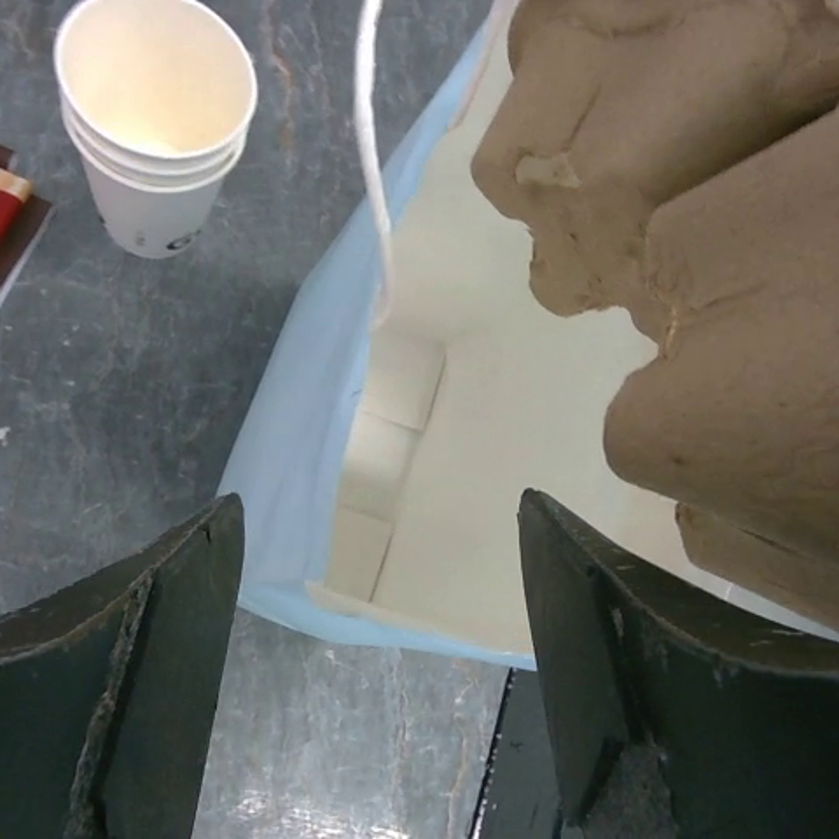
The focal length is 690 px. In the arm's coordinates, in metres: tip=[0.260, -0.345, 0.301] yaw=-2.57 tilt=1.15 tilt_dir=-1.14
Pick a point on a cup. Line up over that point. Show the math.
Cup: pixel (158, 83)
Where the gripper would land: (240, 564)
Gap right in the picture ≈ -0.065 m
Gap up in the picture ≈ 0.239 m
Picture right, in the arm's axes = (cos(yaw), sin(yaw)) = (cos(-2.57), sin(-2.57)) = (-0.841, -0.541)
Picture up, in the arm's axes = (-sin(yaw), cos(yaw)) = (0.541, -0.841)
Move = gap right × picture right + gap up × picture up = -0.065 × (-0.841, -0.541) + 0.239 × (0.541, -0.841) = (0.184, -0.166) m
New position = tip + move = (0.260, -0.345) + (0.184, -0.166) = (0.444, -0.511) m
Length of the move = √(0.184² + (-0.166)²) = 0.248 m
Lined up before moving (within 0.02 m)? 0.248 ≥ 0.02, so no
